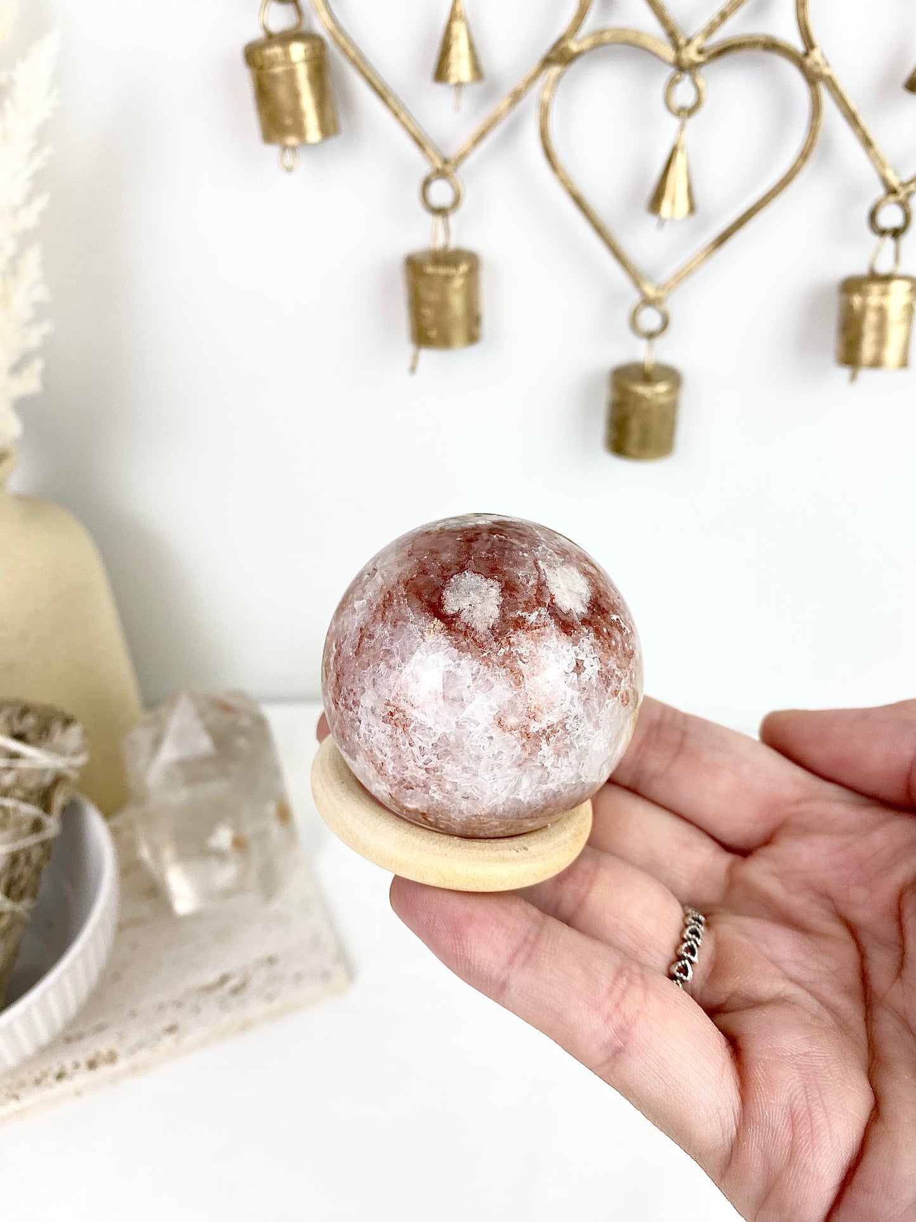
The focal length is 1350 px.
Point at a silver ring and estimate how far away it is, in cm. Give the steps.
Position in the image: (688, 949)
Edges: (678, 987), (695, 908)
Size in the image = √((695 - 678)² + (987 - 908)²) = 81 px
Real size ≈ 1.7 cm
Depth = focal length × real size / size in the image = 1350 × 1.7 / 81 = 28.3 cm
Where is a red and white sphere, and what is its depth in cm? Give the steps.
Position in the image: (482, 675)
Edges: (471, 836), (491, 516)
Size in the image = √((491 - 471)² + (836 - 516)²) = 321 px
Real size ≈ 6.0 cm
Depth = focal length × real size / size in the image = 1350 × 6.0 / 321 = 25.2 cm
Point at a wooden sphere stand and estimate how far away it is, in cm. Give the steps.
Position in the image: (441, 847)
Edges: (316, 805), (570, 864)
Size in the image = √((570 - 316)² + (864 - 805)²) = 261 px
Real size ≈ 5.1 cm
Depth = focal length × real size / size in the image = 1350 × 5.1 / 261 = 26.4 cm
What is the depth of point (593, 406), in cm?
35.5
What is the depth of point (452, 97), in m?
0.32
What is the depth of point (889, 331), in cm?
31.2
